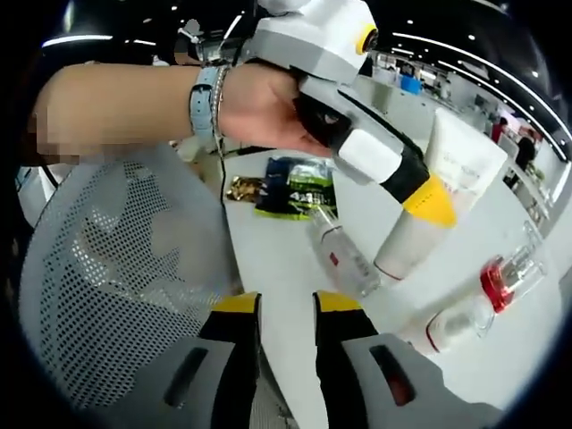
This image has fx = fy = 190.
Input: Next: the tall white squeeze tube at [408, 242] or the white tabletop at [295, 277], which is closer to the camera?
A. the tall white squeeze tube
B. the white tabletop
Output: A.
Input: depth from camera for the spot at [286, 105]
A. 17.9cm
B. 11.1cm
Output: B.
Input: the spot at [266, 281] further than 30cm from cam
A. No
B. Yes
Output: A.
Input: Say the depth of the spot at [324, 203].
A. 14.0cm
B. 7.0cm
C. 27.9cm
D. 3.5cm
Output: C.
Input: For this image, determine the depth of the spot at [357, 197].
A. 16.1cm
B. 53.2cm
C. 29.3cm
D. 8.9cm
Output: C.
Input: Depth to the spot at [251, 210], please.
A. 26.8cm
B. 46.3cm
C. 137.9cm
D. 79.9cm
Output: A.
Input: What distance is the spot at [395, 311] from the camera at?
A. 7.3cm
B. 11.1cm
C. 16.7cm
Output: C.
Input: Distance between the white tabletop at [295, 277] and the tall white squeeze tube at [408, 242] please
A. 4.7cm
B. 7.7cm
C. 12.7cm
Output: C.
